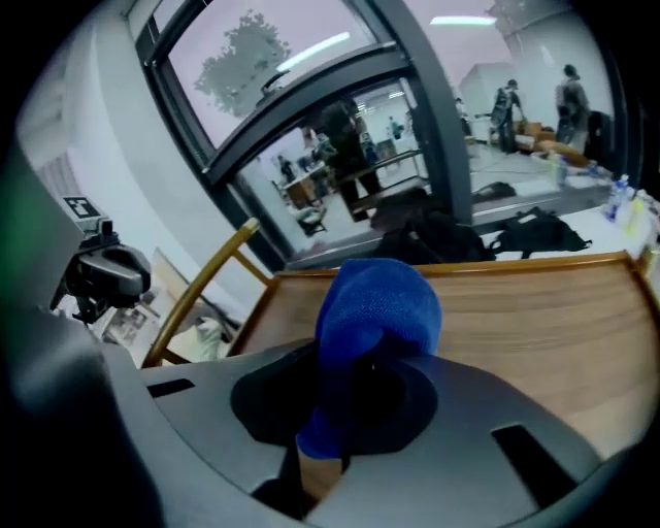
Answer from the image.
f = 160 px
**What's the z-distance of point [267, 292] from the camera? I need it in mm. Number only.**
326

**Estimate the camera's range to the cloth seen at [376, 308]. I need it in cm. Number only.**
7.6

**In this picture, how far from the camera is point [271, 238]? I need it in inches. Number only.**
34.3

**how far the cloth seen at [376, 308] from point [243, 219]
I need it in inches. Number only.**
33.4

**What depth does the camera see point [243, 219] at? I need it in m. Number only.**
0.717

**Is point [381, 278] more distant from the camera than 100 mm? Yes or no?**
No.

